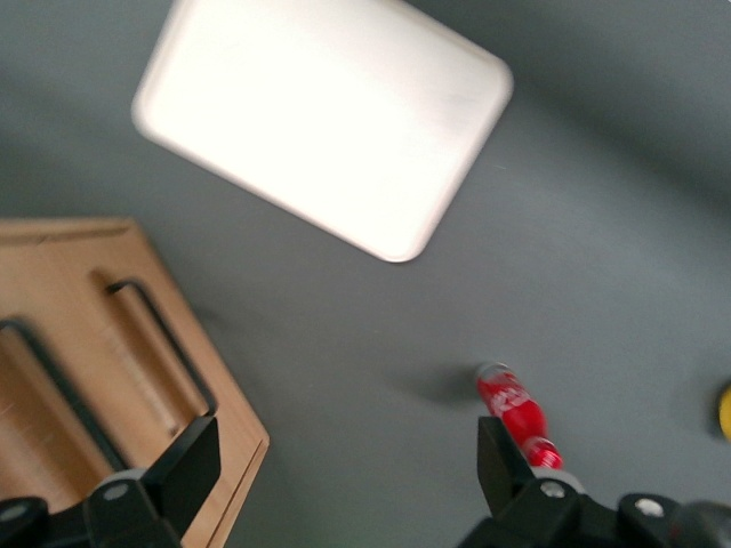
Ranking point (680,19) and the long black bar handle at pixel (64,389) by depth, the farther comes out as point (680,19).
Between point (647,501) and point (151,158), the greater distance from the camera belongs to point (151,158).
The smooth cream tray at pixel (326,114) is at a depth of 21 inches.
